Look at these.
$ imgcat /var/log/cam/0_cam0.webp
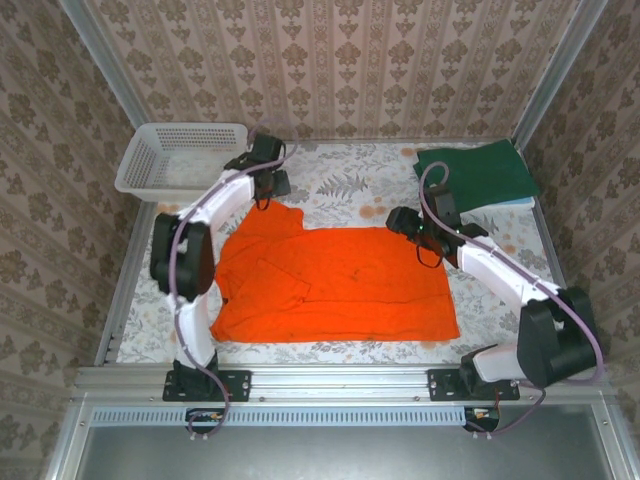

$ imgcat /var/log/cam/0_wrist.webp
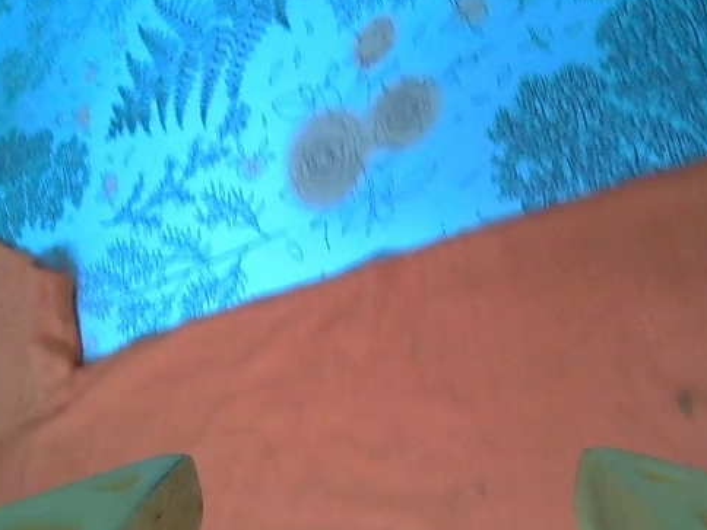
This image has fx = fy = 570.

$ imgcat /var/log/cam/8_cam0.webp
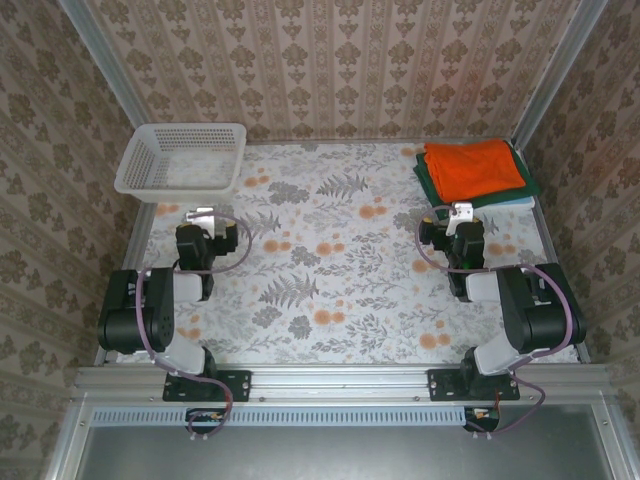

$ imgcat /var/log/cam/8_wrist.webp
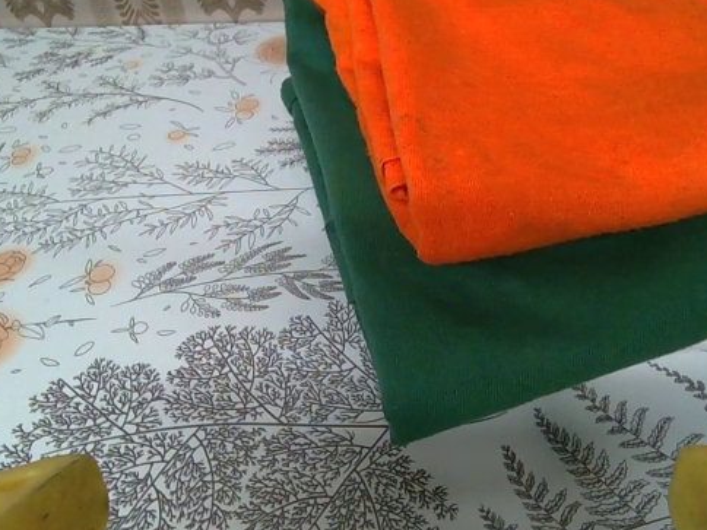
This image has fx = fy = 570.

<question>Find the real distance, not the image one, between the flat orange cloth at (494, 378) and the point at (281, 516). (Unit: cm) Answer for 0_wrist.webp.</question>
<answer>11.5</answer>
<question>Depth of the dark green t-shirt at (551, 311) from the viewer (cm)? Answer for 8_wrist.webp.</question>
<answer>15.0</answer>
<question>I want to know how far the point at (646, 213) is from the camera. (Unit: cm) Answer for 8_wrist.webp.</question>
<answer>14.8</answer>
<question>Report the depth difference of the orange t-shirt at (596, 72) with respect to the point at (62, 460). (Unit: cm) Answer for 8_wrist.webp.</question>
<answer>9.0</answer>
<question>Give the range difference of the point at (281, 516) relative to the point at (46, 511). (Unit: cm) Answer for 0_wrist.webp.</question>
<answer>17.6</answer>
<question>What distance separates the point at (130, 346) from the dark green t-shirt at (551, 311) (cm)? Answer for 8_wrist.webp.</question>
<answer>15.0</answer>
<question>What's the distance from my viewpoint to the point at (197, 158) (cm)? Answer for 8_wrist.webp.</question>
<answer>28.9</answer>
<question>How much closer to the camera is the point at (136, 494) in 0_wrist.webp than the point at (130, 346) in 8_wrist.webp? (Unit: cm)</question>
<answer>13.6</answer>
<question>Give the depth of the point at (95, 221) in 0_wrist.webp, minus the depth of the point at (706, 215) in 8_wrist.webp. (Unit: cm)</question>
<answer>18.7</answer>
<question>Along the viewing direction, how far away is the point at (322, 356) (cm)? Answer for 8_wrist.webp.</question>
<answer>20.5</answer>
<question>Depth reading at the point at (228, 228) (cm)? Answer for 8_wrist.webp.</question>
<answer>25.4</answer>
